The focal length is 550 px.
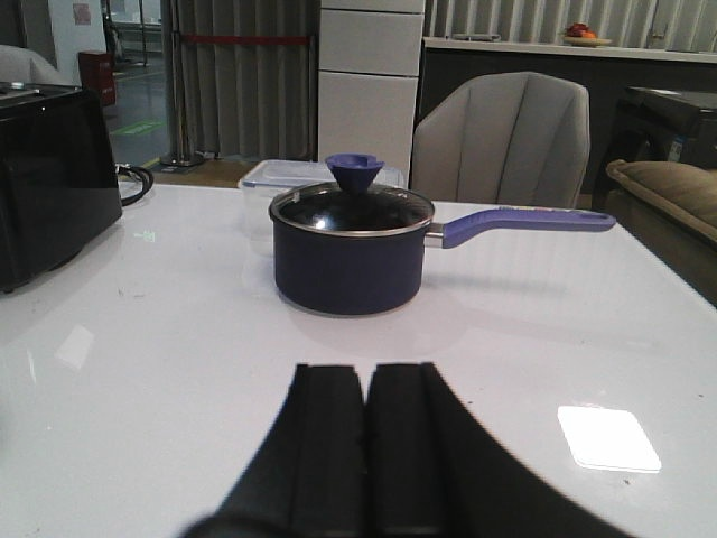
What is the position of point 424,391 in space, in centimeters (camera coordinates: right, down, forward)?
(1.3, 2.6, 10.4)

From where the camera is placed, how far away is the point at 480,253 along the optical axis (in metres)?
0.720

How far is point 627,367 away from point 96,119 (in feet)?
2.090

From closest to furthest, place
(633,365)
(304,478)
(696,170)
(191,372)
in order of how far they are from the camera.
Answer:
(304,478) < (191,372) < (633,365) < (696,170)

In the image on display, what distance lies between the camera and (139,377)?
440 mm

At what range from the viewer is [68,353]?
1.527ft

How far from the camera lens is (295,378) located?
10.7 cm

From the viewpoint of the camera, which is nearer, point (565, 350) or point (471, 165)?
point (565, 350)

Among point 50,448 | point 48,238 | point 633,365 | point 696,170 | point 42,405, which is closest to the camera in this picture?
point 50,448

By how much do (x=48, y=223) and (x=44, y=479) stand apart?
321 mm

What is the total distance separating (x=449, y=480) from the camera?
0.080 m

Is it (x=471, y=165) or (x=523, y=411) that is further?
(x=471, y=165)

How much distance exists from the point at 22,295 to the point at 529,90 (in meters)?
1.391

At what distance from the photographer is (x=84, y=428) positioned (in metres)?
0.383

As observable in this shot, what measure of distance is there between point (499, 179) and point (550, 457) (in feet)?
4.366

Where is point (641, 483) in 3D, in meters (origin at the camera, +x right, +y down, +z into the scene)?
(0.186, 0.148, 0.362)

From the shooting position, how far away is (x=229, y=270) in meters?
0.634

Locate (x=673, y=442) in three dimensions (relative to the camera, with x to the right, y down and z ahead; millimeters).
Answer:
(230, 134, 401)

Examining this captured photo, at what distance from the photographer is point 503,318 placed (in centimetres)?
56.2

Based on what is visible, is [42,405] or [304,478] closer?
[304,478]

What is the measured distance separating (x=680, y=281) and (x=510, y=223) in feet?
0.898

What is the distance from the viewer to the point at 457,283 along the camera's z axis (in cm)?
63.3

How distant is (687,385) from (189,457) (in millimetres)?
403
